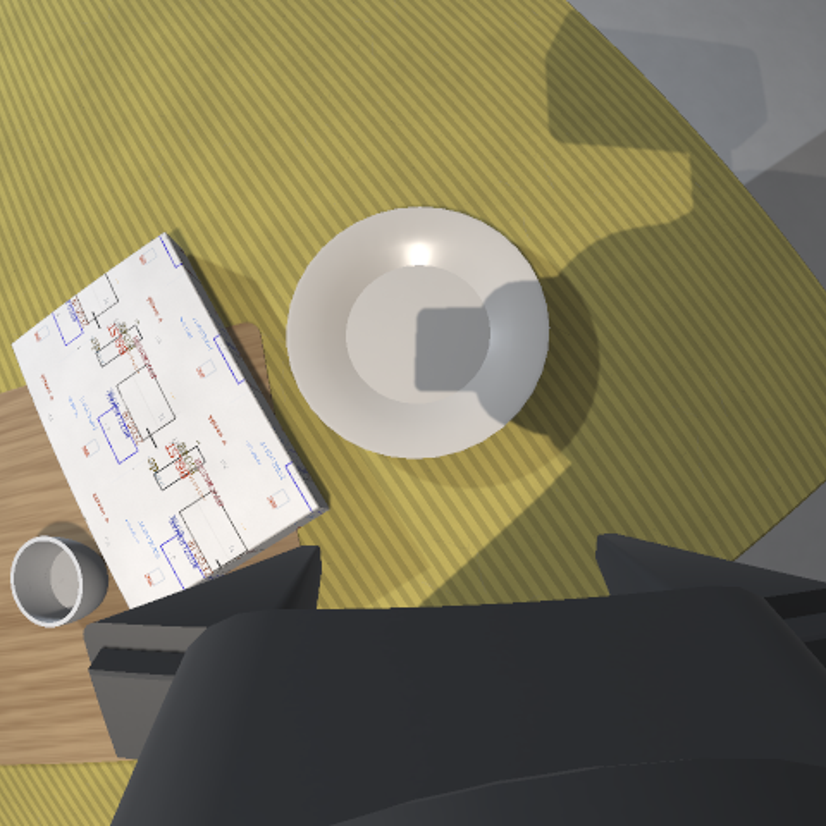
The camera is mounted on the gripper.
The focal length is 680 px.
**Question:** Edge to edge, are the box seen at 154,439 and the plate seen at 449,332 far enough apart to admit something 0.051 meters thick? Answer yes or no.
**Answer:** no

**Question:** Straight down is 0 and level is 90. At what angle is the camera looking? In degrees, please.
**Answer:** 11

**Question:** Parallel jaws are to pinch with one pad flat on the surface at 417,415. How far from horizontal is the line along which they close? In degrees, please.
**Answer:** 65

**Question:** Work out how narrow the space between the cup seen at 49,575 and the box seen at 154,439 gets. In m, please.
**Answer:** 0.013

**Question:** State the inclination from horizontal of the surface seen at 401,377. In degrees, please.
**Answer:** 0

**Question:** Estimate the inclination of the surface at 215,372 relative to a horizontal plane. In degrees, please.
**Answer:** 0

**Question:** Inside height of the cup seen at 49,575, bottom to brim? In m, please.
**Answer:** 0.038

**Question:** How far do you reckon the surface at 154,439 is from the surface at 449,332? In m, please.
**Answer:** 0.196

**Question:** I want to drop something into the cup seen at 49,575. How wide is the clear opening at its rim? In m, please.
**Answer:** 0.052

